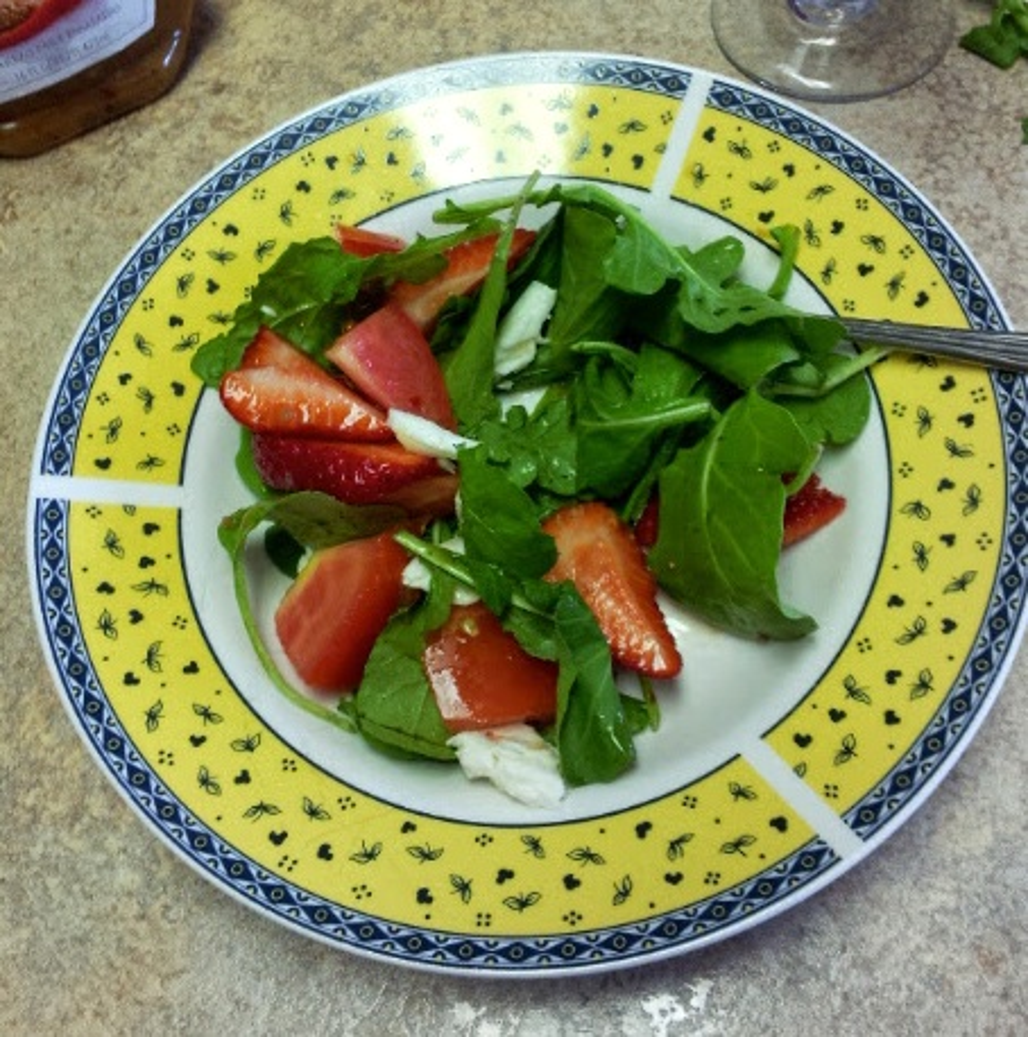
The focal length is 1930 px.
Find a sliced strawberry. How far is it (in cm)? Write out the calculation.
Location: (356, 472)
Edge pixels: (254, 453), (456, 490)
Span in pixels = sqrt((456 - 254)^2 + (490 - 453)^2) = 205 px
Real span ≈ 5.2 cm
Distance = focal length * real span / span in pixels = 1930 * 5.2 / 205 = 49.0 cm
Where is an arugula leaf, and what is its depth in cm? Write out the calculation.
Location: (318, 295)
Edge pixels: (193, 356), (492, 220)
Span in pixels = sqrt((492 - 193)^2 + (356 - 220)^2) = 328 px
Real span ≈ 8.5 cm
Distance = focal length * real span / span in pixels = 1930 * 8.5 / 328 = 50.0 cm
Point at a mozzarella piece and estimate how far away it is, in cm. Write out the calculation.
Location: (512, 764)
Edge pixels: (453, 736), (564, 789)
Span in pixels = sqrt((564 - 453)^2 + (789 - 736)^2) = 123 px
Real span ≈ 2.9 cm
Distance = focal length * real span / span in pixels = 1930 * 2.9 / 123 = 45.5 cm
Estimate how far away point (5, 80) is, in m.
0.57
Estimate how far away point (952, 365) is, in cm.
47.4
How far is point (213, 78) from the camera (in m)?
0.61
